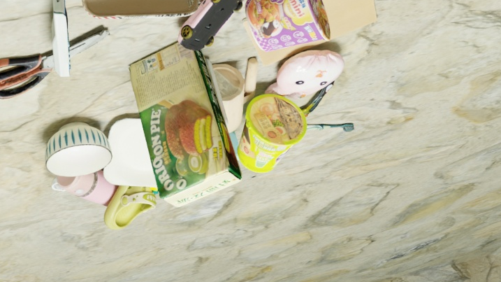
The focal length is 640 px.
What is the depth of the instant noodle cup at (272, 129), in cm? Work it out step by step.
Edge pixels: (268, 94), (268, 172)
True size across the line of sight ~ 14.2 cm
Size in pixels = 172 - 94 = 78 px
Depth = focal length * true size / size in pixels = 640 * 14.2 / 78 = 116.5 cm
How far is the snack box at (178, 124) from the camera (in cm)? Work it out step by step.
Edge pixels: (163, 48), (203, 197)
True size across the line of sight ~ 23.6 cm
Size in pixels = sqrt((203 - 163)**2 + (197 - 48)**2) = 154 px
Depth = focal length * true size / size in pixels = 640 * 23.6 / 154 = 98.1 cm
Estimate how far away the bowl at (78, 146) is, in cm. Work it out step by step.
Edge pixels: (45, 153), (111, 153)
True size across the line of sight ~ 11.8 cm
Size in pixels = 111 - 45 = 66 px
Depth = focal length * true size / size in pixels = 640 * 11.8 / 66 = 114.4 cm
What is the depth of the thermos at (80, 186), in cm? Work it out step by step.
Edge pixels: (57, 176), (113, 194)
True size across the line of sight ~ 12.0 cm
Size in pixels = sqrt((113 - 57)**2 + (194 - 176)**2) = 59 px
Depth = focal length * true size / size in pixels = 640 * 12.0 / 59 = 130.2 cm
